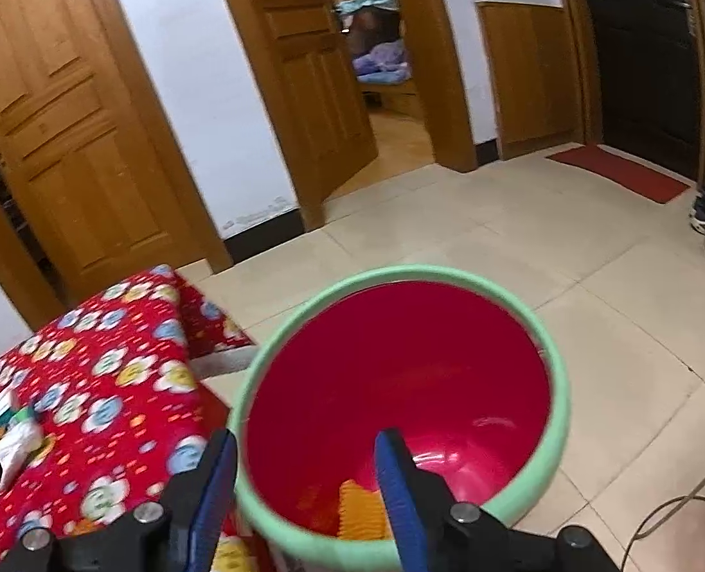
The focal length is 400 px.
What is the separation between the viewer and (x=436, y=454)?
43.0cm

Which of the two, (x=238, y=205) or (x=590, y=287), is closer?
(x=590, y=287)

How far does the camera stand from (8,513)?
0.580ft

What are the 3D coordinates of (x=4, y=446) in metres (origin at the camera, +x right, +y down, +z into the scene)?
(-0.281, 0.122, 0.206)

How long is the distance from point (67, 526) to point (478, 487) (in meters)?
0.394

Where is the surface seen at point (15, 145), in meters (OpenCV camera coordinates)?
(-1.499, -0.731, 1.236)

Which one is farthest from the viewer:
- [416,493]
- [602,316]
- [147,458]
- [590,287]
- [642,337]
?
[590,287]

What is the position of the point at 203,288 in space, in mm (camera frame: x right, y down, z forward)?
(-611, 2, 1546)

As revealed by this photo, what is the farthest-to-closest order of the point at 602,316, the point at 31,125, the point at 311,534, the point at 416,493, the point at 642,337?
the point at 31,125
the point at 602,316
the point at 642,337
the point at 311,534
the point at 416,493

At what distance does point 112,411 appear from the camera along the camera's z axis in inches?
9.98

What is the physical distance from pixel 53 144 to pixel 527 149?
243.5 centimetres

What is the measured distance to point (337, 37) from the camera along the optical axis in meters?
1.947

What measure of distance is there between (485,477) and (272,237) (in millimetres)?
1443

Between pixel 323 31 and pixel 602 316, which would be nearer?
pixel 602 316

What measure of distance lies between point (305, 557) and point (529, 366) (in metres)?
0.199

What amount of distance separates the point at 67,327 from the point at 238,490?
1.151 ft

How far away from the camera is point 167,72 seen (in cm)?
118.4

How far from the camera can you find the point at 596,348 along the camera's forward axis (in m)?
0.872

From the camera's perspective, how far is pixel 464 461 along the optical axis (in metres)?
0.414

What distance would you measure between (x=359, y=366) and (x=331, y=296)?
0.078 meters

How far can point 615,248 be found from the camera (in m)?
1.194

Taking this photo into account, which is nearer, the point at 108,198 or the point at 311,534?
the point at 311,534

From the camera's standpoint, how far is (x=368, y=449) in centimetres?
41.8
